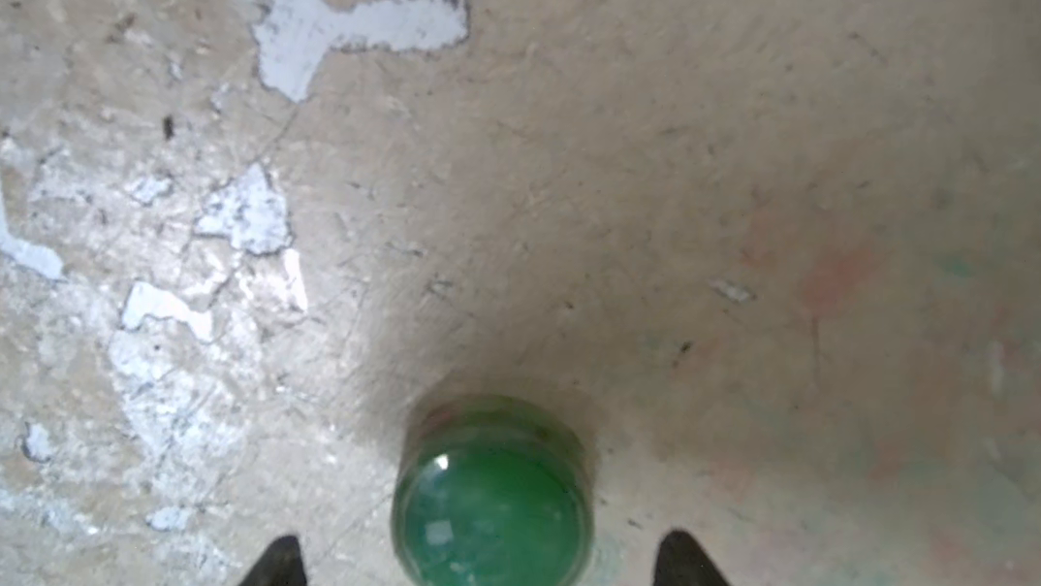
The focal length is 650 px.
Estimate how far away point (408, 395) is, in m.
0.113
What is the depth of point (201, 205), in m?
0.106
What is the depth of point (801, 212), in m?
0.100
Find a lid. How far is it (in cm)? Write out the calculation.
Location: (490, 506)
Endpoints: (393, 497), (593, 516)
Apparent size = √((593 − 393)² + (516 − 497)²) = 201 px
Real size ≈ 3.2 cm
Distance from the camera = focal length × real size ÷ apparent size = 650 × 3.2 ÷ 201 = 10.3 cm
